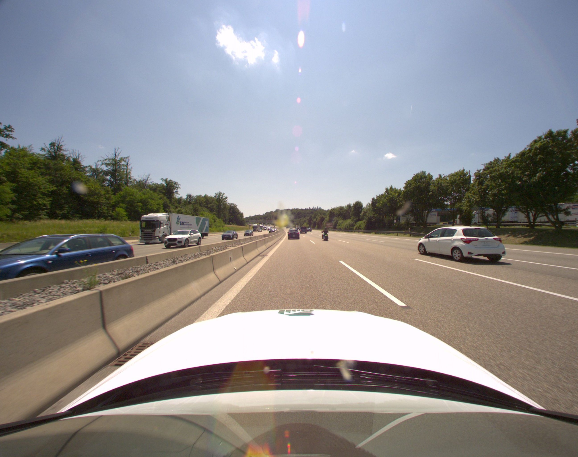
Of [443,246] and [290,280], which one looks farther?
[443,246]

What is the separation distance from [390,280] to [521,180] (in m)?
26.4

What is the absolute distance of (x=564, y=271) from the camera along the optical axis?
267 inches

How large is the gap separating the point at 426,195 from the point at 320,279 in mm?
39681

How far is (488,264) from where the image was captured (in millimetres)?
8041

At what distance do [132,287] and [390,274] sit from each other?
21.9 ft

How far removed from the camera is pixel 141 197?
55859 mm

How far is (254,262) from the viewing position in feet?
32.6

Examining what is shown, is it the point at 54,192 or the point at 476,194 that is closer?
the point at 476,194

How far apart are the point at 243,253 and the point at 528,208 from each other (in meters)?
31.7

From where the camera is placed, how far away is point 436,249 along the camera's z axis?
34.4ft

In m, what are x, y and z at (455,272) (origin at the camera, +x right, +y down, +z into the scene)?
(5.18, 1.43, 6.90)

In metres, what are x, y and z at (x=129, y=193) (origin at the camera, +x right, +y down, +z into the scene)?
(-41.38, -8.49, 54.63)

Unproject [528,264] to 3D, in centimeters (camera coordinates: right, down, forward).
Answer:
(852, 132, 782)

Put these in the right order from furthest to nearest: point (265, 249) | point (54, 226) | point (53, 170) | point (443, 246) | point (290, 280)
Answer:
point (53, 170) > point (54, 226) > point (265, 249) > point (443, 246) > point (290, 280)

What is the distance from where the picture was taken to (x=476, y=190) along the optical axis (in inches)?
1142

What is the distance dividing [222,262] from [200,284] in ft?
6.06

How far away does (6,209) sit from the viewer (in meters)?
27.8

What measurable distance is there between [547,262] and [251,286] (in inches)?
445

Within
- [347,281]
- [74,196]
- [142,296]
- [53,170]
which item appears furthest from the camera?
[74,196]

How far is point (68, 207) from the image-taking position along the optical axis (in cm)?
4133

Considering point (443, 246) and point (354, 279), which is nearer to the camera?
point (354, 279)

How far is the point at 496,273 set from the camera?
6666 mm
